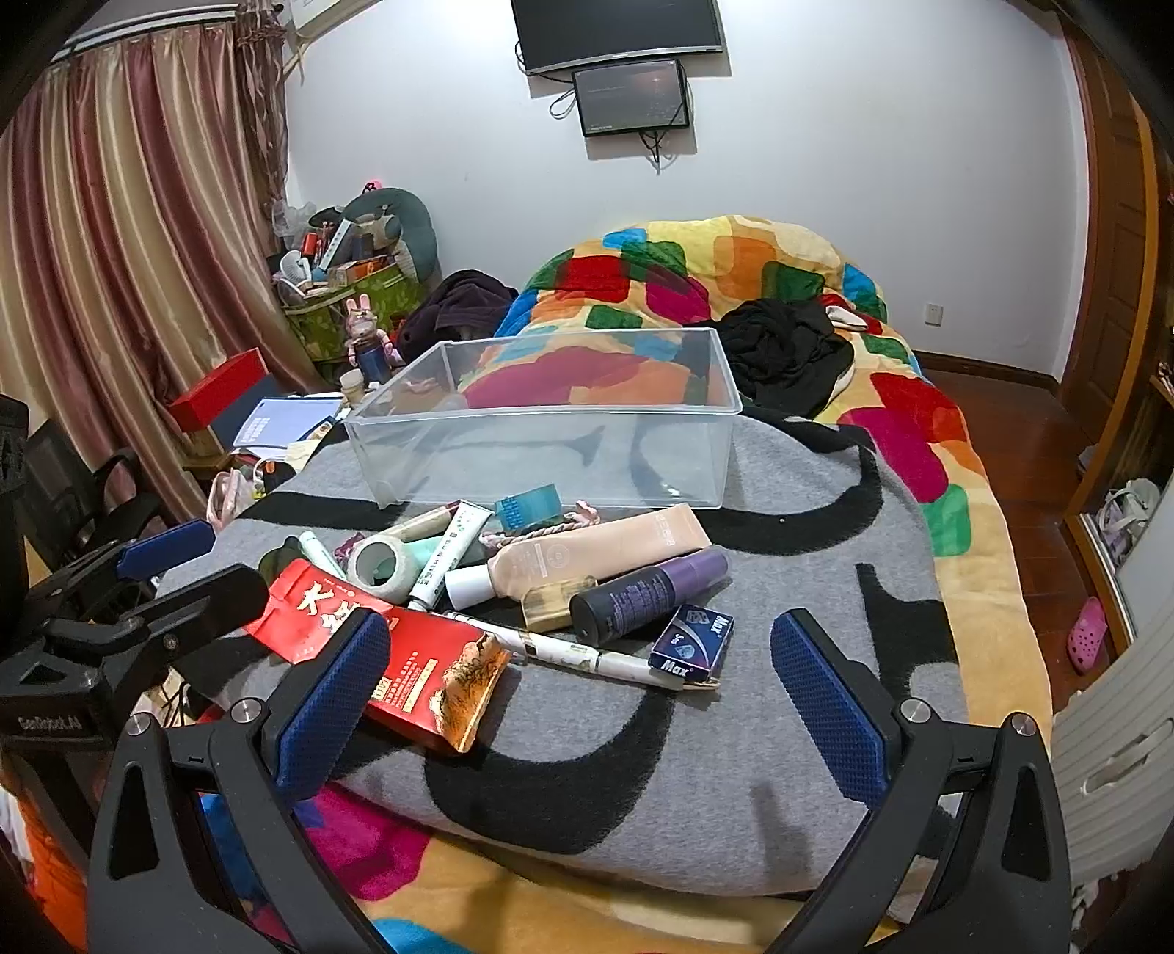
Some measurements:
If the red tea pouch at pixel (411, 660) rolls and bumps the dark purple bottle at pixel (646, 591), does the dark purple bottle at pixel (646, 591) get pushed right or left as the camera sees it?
right

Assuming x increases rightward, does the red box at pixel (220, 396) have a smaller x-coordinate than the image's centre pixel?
yes

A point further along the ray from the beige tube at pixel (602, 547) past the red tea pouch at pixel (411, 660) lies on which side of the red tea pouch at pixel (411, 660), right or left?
left

